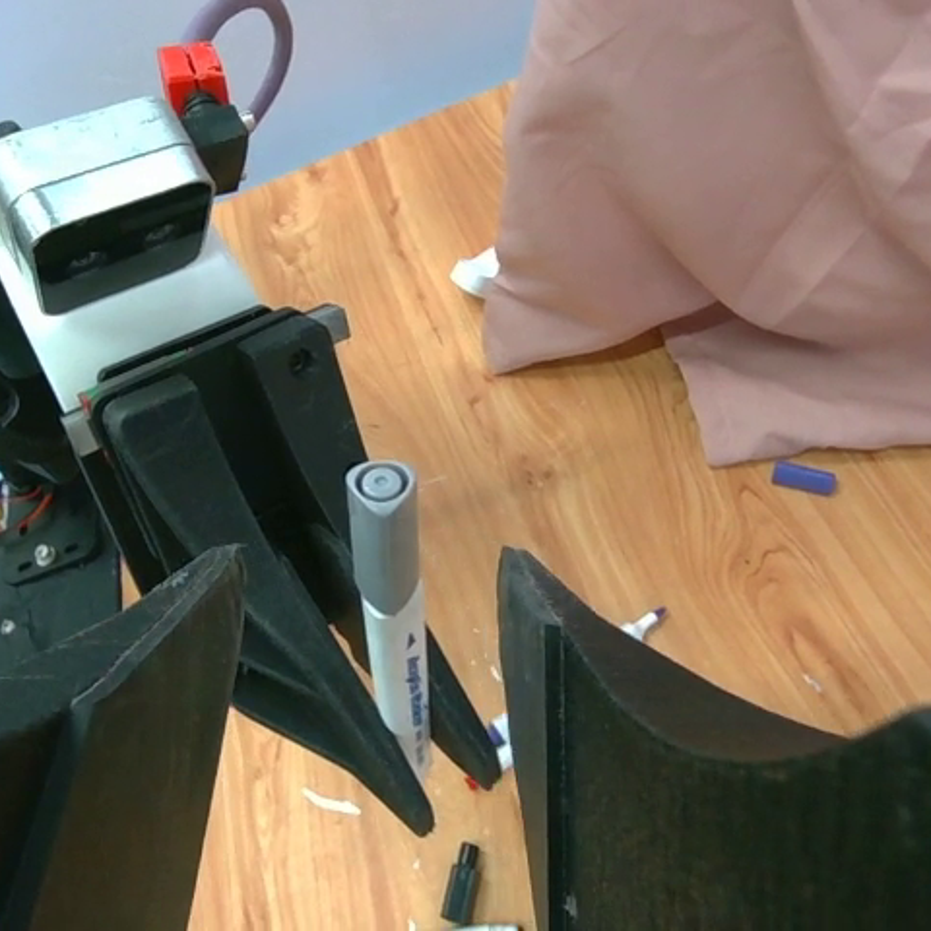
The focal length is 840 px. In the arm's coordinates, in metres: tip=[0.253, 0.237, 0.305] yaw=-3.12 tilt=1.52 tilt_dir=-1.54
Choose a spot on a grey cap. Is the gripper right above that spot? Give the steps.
Grey cap: at (383, 514)
Spot straight below the gripper: (379, 591)
Gap right in the image ~ 0.006 m
Gap up in the image ~ 0.003 m
Image right, in the arm's axes = (cos(yaw), sin(yaw)) = (cos(-3.12), sin(-3.12)) = (-1.000, -0.022)
Image up, in the arm's axes = (-sin(yaw), cos(yaw)) = (0.022, -1.000)
Move = gap right * image right + gap up * image up = 0.006 * (-1.000, -0.022) + 0.003 * (0.022, -1.000) = (-0.006, -0.003) m
Target = tip + move = (0.253, 0.237) + (-0.006, -0.003) = (0.247, 0.234) m
Distance to move = sqrt((-0.006)**2 + (-0.003)**2) = 0.007 m
Lined up (within 0.02 m)? 0.007 < 0.02, so yes
